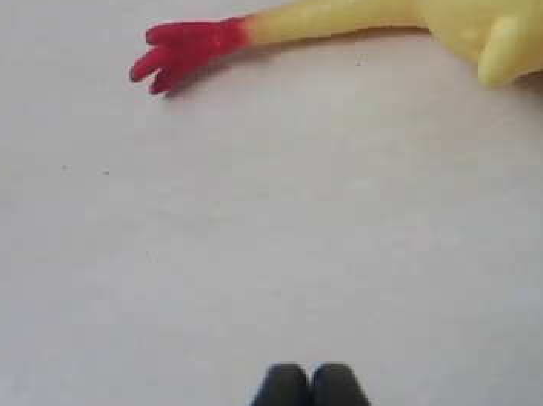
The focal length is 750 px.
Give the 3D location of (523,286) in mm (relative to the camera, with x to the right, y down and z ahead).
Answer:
(80, 26, 236)

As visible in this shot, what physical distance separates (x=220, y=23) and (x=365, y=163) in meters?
0.079

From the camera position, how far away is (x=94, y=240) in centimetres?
26.4

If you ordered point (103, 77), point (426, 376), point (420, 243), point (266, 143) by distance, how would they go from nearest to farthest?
point (426, 376) < point (420, 243) < point (266, 143) < point (103, 77)

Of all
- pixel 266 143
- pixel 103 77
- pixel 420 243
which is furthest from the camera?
pixel 103 77

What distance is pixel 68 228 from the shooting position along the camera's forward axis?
0.268 meters

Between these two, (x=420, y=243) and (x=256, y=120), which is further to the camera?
(x=256, y=120)

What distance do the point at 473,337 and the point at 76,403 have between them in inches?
4.87

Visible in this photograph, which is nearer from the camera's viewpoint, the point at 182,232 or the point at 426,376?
the point at 426,376

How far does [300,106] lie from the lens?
0.927 feet

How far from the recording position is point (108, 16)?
0.318 m

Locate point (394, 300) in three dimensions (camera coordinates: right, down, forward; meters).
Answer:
(0.039, 0.031, 0.239)

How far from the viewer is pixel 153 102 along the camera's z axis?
0.292 meters

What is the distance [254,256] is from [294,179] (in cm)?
3.2

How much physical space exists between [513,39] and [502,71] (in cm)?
1.1

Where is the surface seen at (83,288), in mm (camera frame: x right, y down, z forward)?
(-62, 29, 256)

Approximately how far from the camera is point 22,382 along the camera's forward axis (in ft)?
0.792

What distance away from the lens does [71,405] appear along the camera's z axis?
0.236 meters

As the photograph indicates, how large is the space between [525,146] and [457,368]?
0.085m

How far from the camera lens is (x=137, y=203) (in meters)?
0.270

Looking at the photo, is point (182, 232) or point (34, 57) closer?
point (182, 232)

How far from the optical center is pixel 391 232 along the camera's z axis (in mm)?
251
